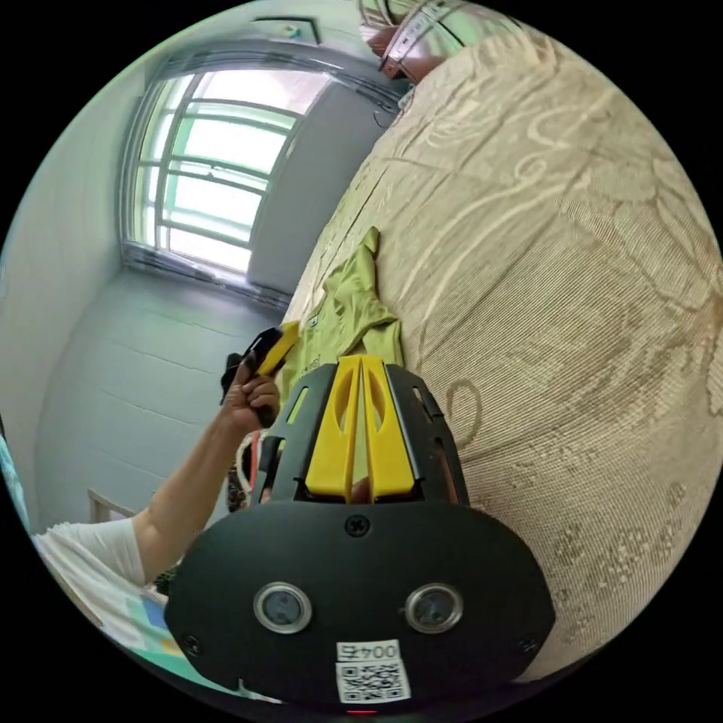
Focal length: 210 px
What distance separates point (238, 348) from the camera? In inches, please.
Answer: Roughly 89.5 in
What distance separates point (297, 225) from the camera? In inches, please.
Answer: Roughly 68.8 in
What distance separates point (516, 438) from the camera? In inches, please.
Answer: Roughly 4.0 in
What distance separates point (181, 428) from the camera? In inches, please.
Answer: Roughly 61.1 in
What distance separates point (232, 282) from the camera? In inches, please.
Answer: Roughly 91.4 in
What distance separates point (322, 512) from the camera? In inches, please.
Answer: Roughly 1.9 in
